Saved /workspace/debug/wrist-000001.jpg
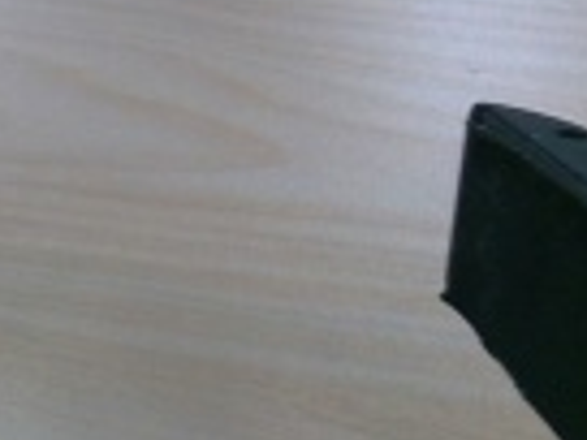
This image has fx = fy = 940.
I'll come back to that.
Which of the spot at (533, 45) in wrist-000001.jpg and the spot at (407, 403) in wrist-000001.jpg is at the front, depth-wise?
the spot at (407, 403) in wrist-000001.jpg
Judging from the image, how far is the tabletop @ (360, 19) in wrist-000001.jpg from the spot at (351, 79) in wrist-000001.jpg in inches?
1.0 inches
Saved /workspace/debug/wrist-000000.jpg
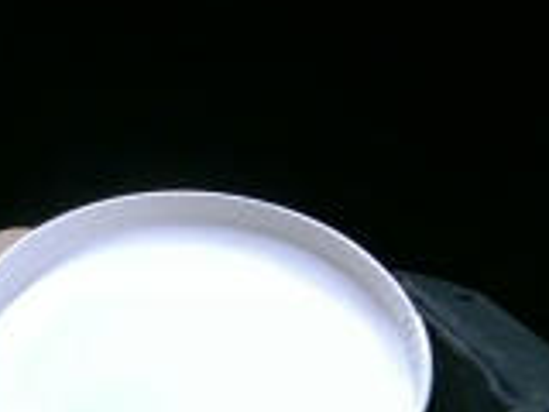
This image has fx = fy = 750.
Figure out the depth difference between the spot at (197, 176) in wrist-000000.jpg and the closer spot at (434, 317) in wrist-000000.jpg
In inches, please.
46.2 inches
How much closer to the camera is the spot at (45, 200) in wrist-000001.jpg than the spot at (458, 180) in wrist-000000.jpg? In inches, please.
36.0 inches
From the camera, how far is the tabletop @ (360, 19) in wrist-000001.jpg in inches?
8.9 inches
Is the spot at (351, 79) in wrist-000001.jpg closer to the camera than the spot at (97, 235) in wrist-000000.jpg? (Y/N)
N
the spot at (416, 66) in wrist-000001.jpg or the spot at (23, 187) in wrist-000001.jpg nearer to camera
the spot at (23, 187) in wrist-000001.jpg
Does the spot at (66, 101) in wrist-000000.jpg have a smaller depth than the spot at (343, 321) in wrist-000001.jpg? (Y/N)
N
